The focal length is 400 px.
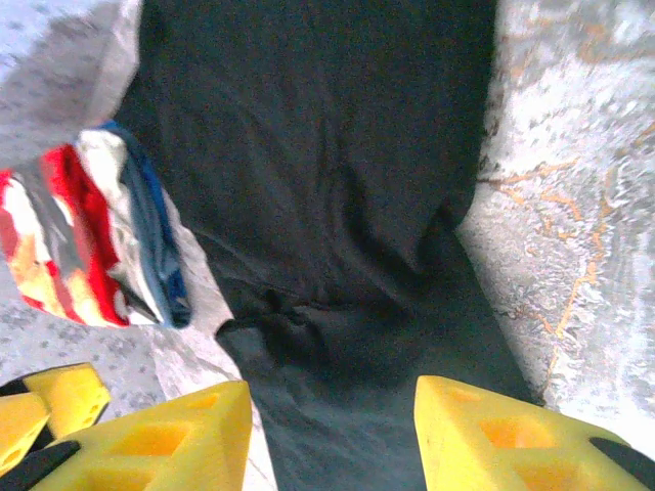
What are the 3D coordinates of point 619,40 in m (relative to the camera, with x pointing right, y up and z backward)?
(0.084, 0.060, -0.115)

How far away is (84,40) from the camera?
400mm

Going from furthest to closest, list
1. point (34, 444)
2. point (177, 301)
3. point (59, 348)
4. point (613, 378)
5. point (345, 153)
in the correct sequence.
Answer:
point (59, 348) → point (177, 301) → point (34, 444) → point (345, 153) → point (613, 378)

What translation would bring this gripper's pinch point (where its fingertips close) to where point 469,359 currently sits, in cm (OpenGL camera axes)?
(6.1, -1.5, -8.4)

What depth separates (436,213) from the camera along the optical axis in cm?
16.8

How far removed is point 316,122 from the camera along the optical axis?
205 millimetres

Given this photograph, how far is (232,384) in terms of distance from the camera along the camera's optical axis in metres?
0.087

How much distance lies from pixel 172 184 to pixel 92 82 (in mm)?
268

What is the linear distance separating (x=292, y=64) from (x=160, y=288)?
1.031 ft

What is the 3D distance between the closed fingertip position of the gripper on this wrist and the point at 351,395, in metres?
0.151

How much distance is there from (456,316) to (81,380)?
0.816 feet

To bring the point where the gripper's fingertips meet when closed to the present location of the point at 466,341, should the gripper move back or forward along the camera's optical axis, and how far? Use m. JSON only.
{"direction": "forward", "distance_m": 0.082}

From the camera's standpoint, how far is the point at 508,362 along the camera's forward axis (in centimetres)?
16.9

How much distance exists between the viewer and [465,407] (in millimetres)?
74

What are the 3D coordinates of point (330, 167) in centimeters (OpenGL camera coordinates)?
(0.1, 4.1, -20.7)

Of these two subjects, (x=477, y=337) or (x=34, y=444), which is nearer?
(x=477, y=337)

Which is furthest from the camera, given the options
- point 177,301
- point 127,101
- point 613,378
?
point 177,301

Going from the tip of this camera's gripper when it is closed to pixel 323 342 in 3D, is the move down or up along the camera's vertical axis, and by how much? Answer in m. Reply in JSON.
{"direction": "down", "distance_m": 0.025}

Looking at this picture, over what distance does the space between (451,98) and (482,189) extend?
3.8cm

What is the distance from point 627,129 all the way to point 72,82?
0.556 m

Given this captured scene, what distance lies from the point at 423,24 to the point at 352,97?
1.74 inches

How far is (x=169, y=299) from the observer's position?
0.447 metres

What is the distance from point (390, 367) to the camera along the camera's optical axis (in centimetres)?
21.2

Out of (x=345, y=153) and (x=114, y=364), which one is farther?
(x=114, y=364)

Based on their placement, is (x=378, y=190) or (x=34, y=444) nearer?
(x=378, y=190)

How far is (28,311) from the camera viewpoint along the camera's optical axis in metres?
0.680

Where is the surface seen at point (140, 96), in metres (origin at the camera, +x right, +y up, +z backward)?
(-0.170, 0.135, -0.357)
